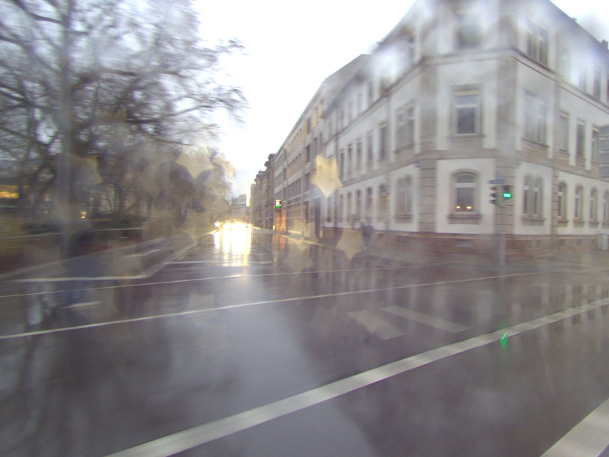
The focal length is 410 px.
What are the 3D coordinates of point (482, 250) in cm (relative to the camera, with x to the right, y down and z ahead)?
(820, 96, 1851)

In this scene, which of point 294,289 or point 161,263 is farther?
point 161,263

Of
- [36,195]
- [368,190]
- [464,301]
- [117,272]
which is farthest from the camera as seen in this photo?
[36,195]

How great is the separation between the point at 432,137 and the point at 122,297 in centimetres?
1576

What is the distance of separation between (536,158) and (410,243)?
7.33 metres

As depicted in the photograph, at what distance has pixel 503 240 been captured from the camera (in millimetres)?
16031

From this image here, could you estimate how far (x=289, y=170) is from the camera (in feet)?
234

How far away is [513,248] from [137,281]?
52.6 ft

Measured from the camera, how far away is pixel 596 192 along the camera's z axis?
2497 centimetres

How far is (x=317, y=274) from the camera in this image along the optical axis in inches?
464

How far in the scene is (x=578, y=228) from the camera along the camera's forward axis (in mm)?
22974

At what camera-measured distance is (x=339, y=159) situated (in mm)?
37216

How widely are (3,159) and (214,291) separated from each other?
3527 cm

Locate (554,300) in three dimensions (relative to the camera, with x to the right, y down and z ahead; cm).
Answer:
(1308, 361, 2069)

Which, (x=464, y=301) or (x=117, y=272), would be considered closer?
(x=117, y=272)

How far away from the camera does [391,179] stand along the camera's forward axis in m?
24.1

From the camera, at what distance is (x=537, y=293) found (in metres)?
20.0

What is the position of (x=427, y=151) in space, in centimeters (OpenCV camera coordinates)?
(593, -358, 1942)

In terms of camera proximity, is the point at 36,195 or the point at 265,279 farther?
the point at 36,195

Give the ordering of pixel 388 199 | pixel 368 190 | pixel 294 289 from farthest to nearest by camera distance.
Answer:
1. pixel 368 190
2. pixel 388 199
3. pixel 294 289

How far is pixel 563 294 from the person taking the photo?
72.7ft

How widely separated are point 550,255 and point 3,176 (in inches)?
2063

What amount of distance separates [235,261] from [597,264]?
14320 millimetres
